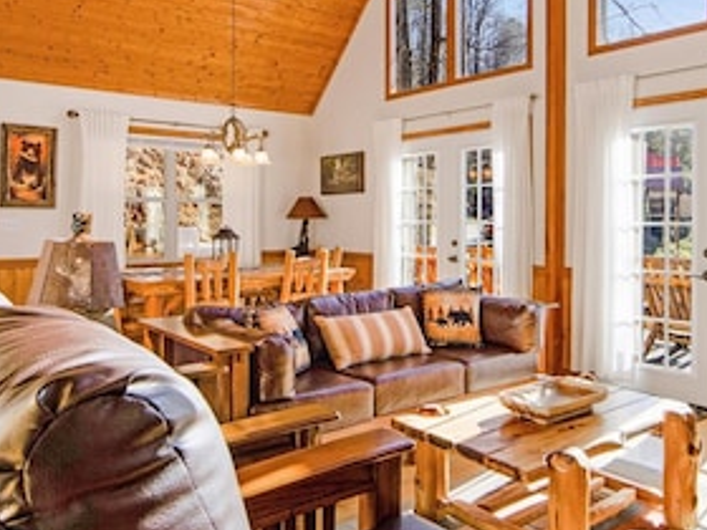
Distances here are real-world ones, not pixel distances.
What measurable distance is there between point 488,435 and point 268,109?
5.28 meters

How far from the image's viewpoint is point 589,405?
2.51m

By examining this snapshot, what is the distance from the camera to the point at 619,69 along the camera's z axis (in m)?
4.26

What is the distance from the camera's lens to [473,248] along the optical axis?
5418 mm

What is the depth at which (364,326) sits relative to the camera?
351 cm

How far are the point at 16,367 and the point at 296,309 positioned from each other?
274cm

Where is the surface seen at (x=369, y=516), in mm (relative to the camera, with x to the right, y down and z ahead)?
(51, 596, 1660)

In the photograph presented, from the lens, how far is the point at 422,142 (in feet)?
19.1

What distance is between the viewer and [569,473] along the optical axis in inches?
79.4

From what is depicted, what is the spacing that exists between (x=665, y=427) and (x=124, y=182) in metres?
5.13

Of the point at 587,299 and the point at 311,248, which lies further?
the point at 311,248

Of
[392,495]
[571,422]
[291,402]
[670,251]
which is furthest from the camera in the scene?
[670,251]

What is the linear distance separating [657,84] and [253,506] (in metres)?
3.74

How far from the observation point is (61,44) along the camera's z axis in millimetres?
5540

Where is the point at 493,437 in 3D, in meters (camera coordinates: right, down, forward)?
(0.50, 0.59, 2.35)

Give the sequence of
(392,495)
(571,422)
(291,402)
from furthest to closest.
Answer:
(291,402) → (571,422) → (392,495)

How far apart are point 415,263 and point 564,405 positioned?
11.8 ft

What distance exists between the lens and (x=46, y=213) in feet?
19.4

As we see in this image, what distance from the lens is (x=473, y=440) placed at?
7.65ft

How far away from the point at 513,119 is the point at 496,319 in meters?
1.78

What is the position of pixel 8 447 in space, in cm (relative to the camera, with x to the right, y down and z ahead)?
(-32, 17, 69)

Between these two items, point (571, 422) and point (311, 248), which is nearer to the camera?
point (571, 422)

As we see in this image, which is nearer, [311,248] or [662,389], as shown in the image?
[662,389]
